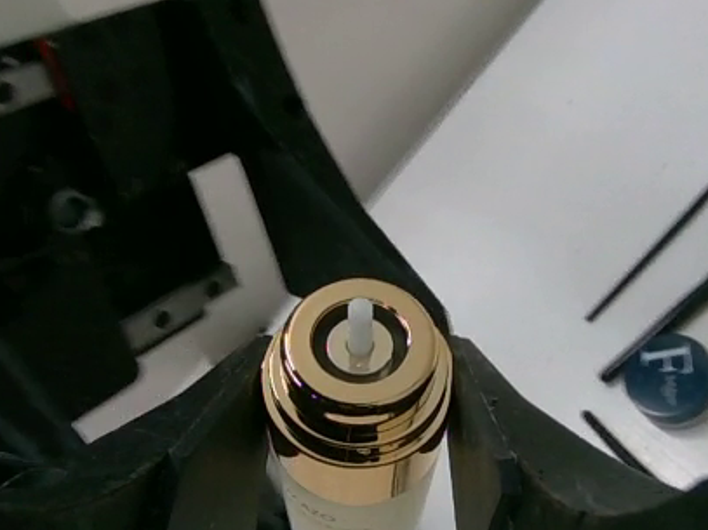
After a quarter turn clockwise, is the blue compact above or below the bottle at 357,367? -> below
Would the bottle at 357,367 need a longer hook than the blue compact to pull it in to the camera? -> no
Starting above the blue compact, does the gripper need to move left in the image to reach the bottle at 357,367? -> yes
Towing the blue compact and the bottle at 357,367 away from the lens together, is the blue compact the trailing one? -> no
